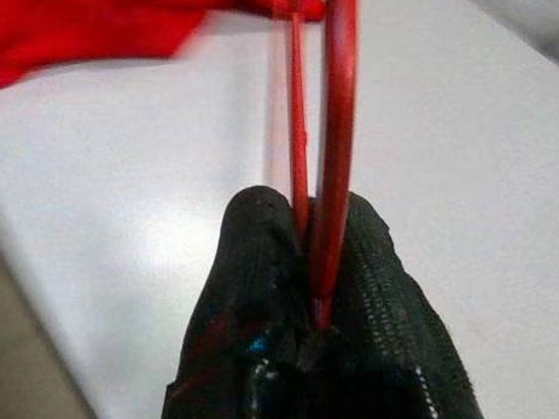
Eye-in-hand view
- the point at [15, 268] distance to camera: 22.3 centimeters
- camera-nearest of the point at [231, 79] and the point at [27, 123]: The point at [27, 123]
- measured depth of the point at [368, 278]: 6.4 centimeters
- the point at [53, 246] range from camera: 23.4 centimeters
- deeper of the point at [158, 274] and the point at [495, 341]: The point at [495, 341]
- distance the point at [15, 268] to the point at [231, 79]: 20.7 centimeters
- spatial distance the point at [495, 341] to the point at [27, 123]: 29.4 centimeters
